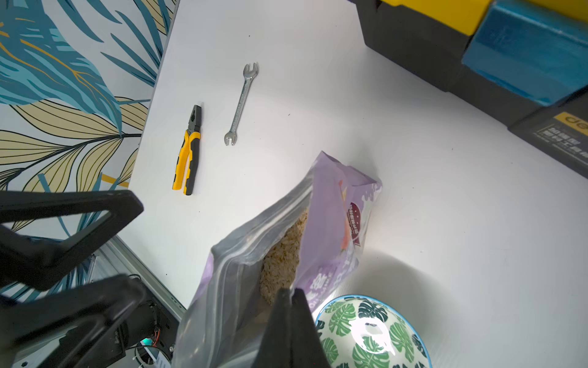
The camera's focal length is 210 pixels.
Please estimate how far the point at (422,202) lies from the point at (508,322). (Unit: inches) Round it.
About 5in

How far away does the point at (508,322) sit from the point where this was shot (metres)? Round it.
About 0.22m

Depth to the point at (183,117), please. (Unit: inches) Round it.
About 18in

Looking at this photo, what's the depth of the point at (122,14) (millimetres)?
About 488mm

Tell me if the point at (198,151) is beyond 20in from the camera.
No

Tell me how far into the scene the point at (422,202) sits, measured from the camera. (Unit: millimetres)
About 260mm

